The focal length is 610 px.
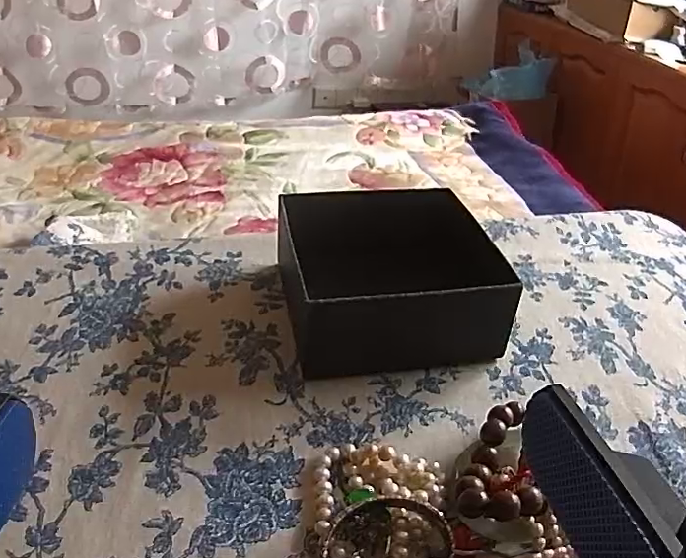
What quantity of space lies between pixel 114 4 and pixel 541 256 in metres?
1.900

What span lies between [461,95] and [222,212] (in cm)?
133.3

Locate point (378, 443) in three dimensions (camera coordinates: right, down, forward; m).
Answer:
(0.020, 0.087, 0.312)

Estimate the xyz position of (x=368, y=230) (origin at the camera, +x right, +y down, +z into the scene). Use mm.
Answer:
(18, -35, 437)

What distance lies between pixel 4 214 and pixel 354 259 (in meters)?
0.851

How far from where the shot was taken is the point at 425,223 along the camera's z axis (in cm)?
44.5

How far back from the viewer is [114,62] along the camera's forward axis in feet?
6.409

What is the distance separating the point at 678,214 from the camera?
1531mm

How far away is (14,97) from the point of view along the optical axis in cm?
190.2

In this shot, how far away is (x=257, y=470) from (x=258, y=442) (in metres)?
0.019

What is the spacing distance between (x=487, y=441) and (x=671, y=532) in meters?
0.231

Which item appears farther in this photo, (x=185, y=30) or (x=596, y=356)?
(x=185, y=30)

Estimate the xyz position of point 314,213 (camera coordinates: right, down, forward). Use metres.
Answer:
(-0.019, -0.046, 0.422)

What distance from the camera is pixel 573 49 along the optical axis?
6.121 ft

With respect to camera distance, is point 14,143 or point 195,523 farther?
point 14,143

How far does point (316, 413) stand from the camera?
326mm

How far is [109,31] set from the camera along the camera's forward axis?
188.7cm

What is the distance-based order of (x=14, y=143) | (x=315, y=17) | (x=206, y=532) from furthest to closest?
(x=315, y=17)
(x=14, y=143)
(x=206, y=532)

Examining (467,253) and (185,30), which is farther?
(185,30)

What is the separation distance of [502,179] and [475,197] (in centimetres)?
12.5

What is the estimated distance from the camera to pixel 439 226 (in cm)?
44.6

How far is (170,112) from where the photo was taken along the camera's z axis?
211.6cm

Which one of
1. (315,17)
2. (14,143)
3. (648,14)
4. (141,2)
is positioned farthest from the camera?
(315,17)
